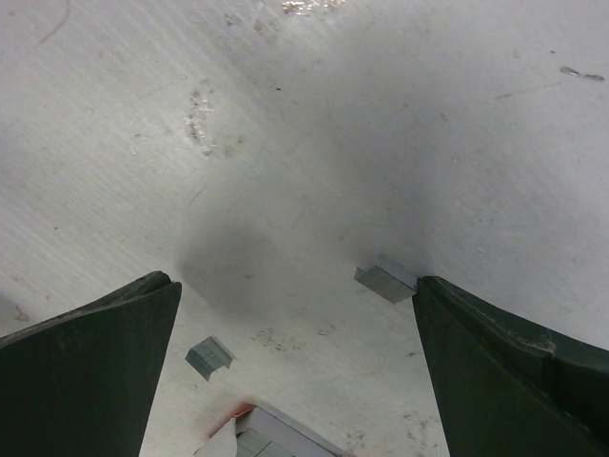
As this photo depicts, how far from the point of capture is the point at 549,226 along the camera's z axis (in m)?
0.137

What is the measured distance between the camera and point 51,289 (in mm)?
170

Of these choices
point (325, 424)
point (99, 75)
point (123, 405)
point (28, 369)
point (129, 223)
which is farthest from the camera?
point (325, 424)

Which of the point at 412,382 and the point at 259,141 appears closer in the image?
the point at 259,141

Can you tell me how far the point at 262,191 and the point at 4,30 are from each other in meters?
0.097

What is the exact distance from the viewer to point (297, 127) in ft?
0.438

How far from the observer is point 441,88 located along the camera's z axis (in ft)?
0.408

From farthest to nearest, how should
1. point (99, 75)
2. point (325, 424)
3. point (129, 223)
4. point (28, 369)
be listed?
point (325, 424)
point (129, 223)
point (99, 75)
point (28, 369)

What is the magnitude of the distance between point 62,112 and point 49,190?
3.1 cm

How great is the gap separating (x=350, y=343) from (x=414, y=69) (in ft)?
0.338

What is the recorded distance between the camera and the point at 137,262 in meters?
0.160

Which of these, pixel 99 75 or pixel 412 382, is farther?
pixel 412 382

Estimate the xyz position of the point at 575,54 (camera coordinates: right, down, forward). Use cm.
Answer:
(7.7, -5.0, 11.7)

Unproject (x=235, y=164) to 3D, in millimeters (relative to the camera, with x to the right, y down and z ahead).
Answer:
(-23, -22, 140)

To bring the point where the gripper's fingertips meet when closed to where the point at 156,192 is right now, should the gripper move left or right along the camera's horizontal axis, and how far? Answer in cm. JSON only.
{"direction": "left", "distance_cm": 4.9}

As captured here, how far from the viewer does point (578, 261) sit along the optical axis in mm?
141

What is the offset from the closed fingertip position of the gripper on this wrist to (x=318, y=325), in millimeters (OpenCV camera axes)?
(9, 20, 14)

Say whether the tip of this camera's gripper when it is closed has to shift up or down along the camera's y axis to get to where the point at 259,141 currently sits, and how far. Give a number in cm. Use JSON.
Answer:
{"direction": "up", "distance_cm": 4.7}

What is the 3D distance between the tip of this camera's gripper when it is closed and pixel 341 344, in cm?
3.7

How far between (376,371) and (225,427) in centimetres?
6.9

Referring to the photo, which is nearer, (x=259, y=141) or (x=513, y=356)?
(x=513, y=356)

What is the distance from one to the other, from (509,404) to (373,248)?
0.074 m

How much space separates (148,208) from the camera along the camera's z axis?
0.151m

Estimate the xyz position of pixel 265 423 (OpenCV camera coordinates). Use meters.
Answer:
(-0.017, 0.085, 0.180)

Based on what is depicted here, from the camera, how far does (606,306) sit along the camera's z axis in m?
0.147

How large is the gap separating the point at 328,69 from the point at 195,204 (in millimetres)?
65

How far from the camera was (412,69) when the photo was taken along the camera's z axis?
12.3cm
